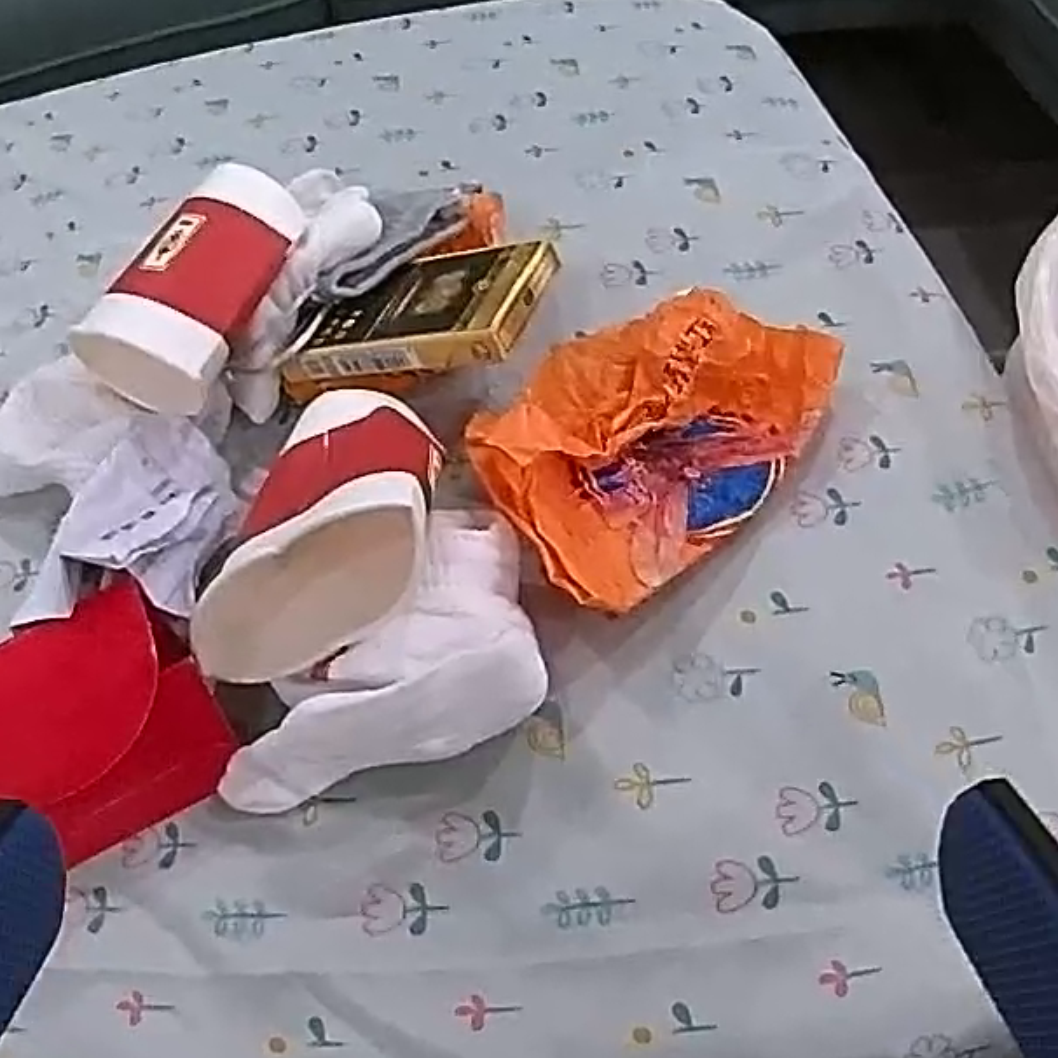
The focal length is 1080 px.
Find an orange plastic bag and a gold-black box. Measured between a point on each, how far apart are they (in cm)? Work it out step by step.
Orange plastic bag: at (645, 437), depth ~ 36.4 cm
Gold-black box: at (418, 318), depth ~ 36.0 cm
Offset across the image ~ 8.7 cm
Depth offset = 36.4 - 36.0 = 0.4 cm
Distance = sqrt(offset across the image**2 + depth offset**2) = sqrt(8.7**2 + 0.4**2) = 8.7 cm
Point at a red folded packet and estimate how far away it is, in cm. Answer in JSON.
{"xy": [63, 720], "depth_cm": 28.0}
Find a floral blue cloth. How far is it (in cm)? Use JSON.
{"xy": [578, 919], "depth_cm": 27.5}
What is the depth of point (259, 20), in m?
0.94
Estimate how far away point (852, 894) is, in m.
0.27
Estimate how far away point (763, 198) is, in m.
0.46
